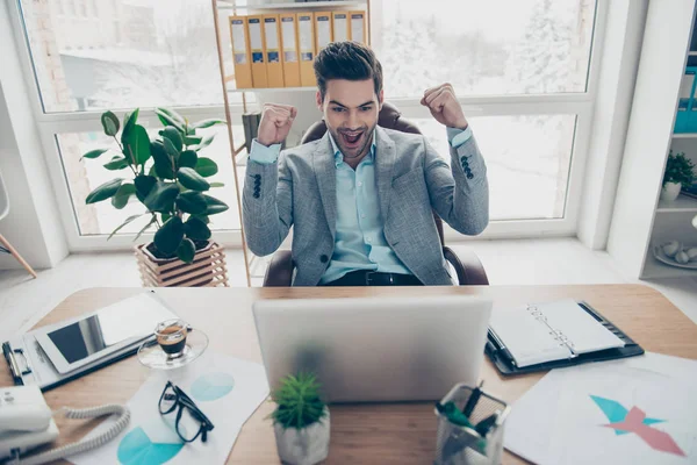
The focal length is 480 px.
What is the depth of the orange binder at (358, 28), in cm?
236.9
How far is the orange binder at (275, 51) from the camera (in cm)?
243.0
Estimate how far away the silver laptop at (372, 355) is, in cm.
78.7
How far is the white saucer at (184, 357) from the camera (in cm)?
101.8
